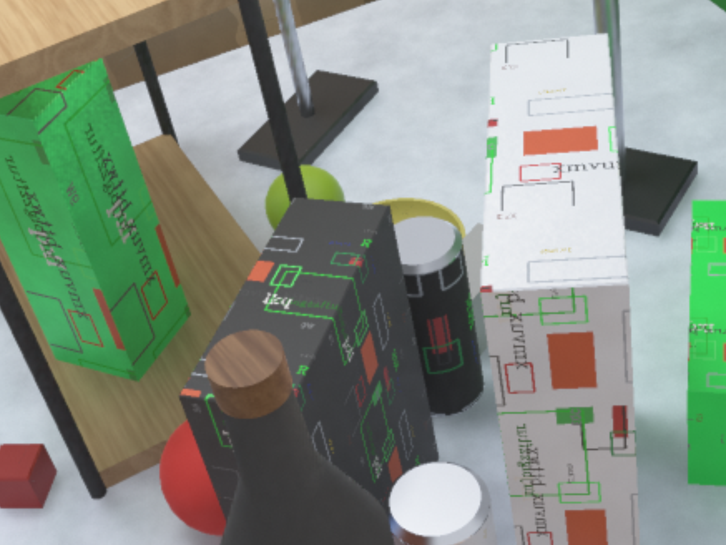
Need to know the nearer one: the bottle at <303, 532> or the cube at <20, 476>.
bottle
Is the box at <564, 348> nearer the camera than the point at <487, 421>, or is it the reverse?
box at <564, 348>
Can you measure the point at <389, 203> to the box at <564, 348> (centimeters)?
45.5
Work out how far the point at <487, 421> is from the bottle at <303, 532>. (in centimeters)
34.0
